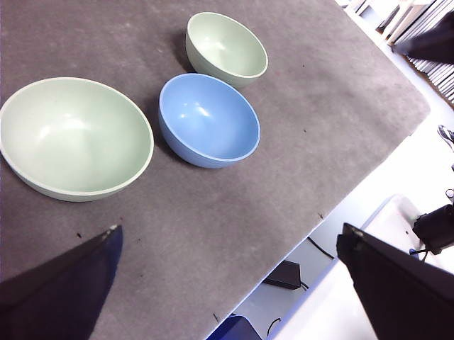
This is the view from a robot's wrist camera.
**Question:** fingertips to the blue bowl at (208, 123), forward component along the tool axis only? Tell me briefly.
**Answer:** Something like 34.0 centimeters.

**Question:** Would the gripper still be short of the pale green bowl at (76, 139) after advancing 40 centimeters in the direction it points? True or false?
**Answer:** False.

**Question:** Does reaching the pale green bowl at (76, 139) mean moving the hand left or right? Tell me briefly.
**Answer:** The pale green bowl at (76, 139)? left.

